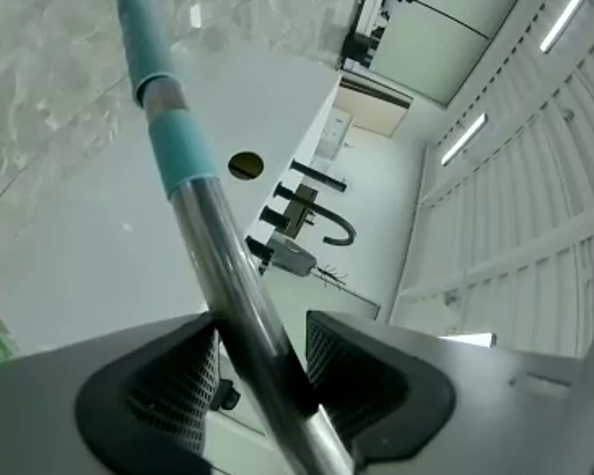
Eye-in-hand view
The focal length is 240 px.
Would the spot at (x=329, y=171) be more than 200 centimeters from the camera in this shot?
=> Yes.
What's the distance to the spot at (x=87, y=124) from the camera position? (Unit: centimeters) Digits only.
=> 50.3
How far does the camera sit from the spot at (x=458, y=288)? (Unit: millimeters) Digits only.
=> 2824
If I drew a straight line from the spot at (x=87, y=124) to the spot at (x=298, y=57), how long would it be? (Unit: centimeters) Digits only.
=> 91.5
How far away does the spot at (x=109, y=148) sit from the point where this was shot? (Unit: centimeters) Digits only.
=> 61.3
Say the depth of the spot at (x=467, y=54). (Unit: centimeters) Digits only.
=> 356.3
